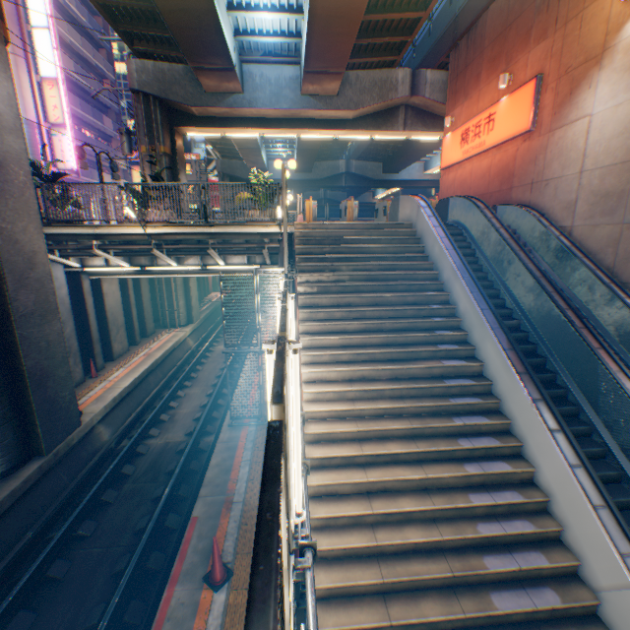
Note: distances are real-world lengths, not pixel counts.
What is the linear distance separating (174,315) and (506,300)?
19.3 m

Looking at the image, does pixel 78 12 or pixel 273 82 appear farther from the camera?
pixel 78 12

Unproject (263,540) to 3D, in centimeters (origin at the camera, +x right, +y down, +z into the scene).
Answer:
(-14, 62, 87)

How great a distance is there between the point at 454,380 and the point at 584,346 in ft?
9.22

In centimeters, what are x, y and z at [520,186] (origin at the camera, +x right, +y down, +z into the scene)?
(760, -476, 1166)

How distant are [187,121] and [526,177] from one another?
18.7 metres

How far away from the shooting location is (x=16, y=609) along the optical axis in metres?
6.12

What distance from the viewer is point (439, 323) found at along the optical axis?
7.77m

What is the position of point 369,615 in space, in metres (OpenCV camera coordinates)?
(0.73, 4.03, 4.22)

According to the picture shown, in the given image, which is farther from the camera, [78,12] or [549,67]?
[78,12]

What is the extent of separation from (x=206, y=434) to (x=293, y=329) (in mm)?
8281

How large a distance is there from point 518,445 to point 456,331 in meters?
2.69

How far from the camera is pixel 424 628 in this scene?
425 centimetres

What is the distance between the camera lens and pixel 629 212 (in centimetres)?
795

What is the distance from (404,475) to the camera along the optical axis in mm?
5328

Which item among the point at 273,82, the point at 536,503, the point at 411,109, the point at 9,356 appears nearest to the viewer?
the point at 536,503

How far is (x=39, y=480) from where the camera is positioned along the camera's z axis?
8359mm

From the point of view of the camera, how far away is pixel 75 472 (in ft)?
30.6

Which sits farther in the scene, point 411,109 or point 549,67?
point 411,109

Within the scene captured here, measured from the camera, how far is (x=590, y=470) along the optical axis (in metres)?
4.84

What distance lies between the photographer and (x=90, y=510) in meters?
8.37

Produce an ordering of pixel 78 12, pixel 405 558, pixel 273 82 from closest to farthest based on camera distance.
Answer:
pixel 405 558 < pixel 273 82 < pixel 78 12

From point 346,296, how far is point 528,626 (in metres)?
6.41
